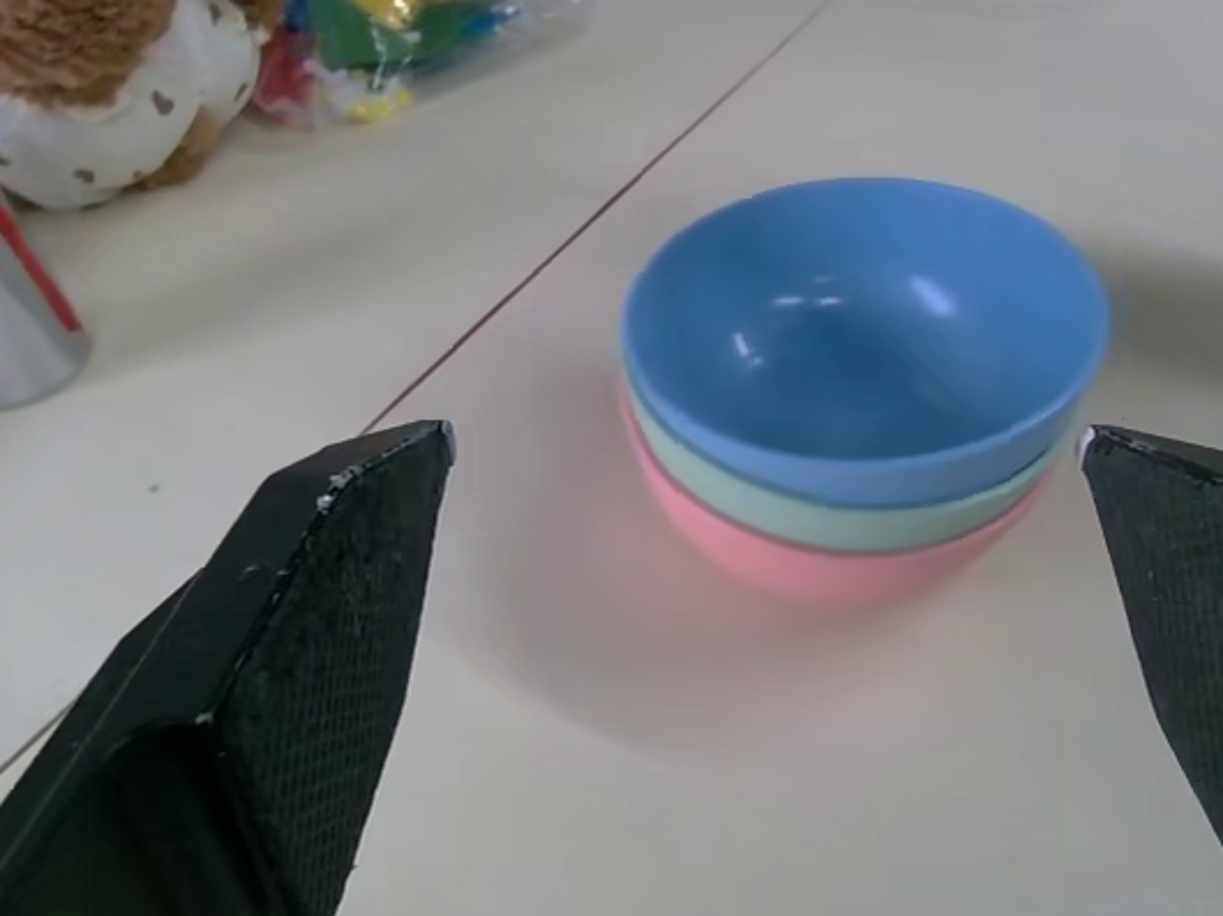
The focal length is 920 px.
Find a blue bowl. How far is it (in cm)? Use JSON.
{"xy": [859, 342], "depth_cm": 30.5}
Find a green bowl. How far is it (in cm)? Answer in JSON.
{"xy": [767, 511], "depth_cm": 22.1}
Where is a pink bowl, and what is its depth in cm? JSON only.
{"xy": [774, 566], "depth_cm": 23.3}
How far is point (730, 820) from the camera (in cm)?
21.3
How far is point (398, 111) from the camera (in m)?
0.457
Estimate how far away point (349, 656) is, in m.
0.073
